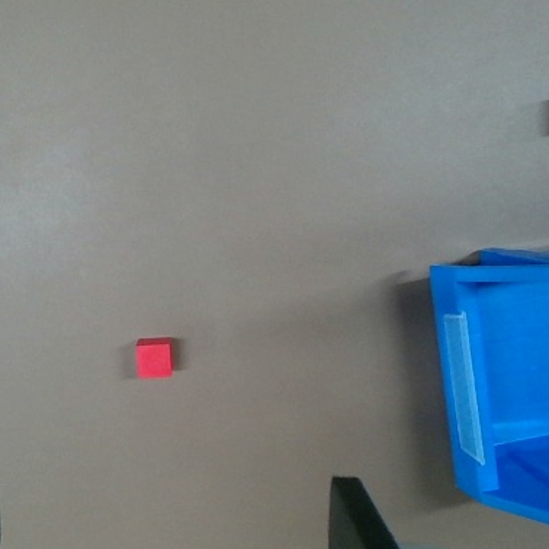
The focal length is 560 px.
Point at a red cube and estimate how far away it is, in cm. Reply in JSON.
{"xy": [156, 358], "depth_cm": 57.3}
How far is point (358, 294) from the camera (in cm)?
59.8
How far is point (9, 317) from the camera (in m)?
0.597
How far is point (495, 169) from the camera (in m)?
0.584
